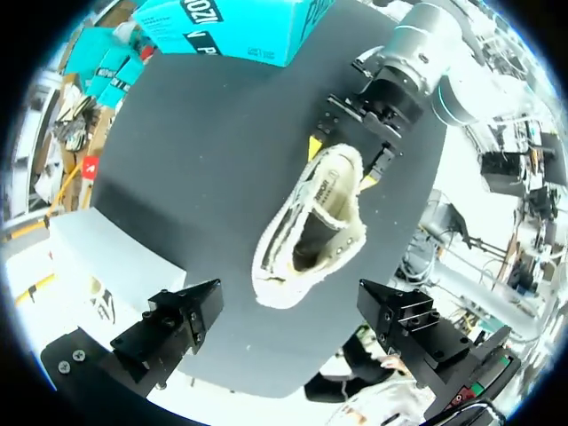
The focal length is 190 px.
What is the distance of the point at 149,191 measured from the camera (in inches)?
10.32

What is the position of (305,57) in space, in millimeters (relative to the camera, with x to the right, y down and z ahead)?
(30, -293, 247)

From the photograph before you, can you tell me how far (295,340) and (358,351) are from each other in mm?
874

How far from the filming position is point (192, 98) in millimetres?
243

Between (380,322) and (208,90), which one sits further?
(208,90)

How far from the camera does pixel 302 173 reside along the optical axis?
28.3 cm

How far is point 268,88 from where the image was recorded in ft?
0.834

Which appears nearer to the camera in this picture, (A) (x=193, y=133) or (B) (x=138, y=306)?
(B) (x=138, y=306)

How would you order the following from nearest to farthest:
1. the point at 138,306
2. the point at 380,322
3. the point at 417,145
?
the point at 380,322
the point at 138,306
the point at 417,145

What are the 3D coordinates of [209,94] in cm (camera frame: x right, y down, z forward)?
(-13.6, -21.0, 24.6)

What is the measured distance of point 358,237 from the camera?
20.8 centimetres

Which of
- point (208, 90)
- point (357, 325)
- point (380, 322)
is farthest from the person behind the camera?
point (357, 325)

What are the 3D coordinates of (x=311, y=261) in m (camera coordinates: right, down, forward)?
(0.030, 0.056, 0.240)

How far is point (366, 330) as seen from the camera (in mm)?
1246

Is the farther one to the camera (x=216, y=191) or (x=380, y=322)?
(x=216, y=191)

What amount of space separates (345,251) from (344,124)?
207 millimetres

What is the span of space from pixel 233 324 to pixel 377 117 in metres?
0.425

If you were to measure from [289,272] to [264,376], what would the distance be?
0.384 m

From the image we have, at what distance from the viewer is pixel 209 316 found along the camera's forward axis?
3.14 inches

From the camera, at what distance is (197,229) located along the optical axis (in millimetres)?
283

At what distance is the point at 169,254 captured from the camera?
0.284 meters

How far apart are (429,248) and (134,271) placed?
1.258 metres

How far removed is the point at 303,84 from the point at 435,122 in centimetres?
31.0
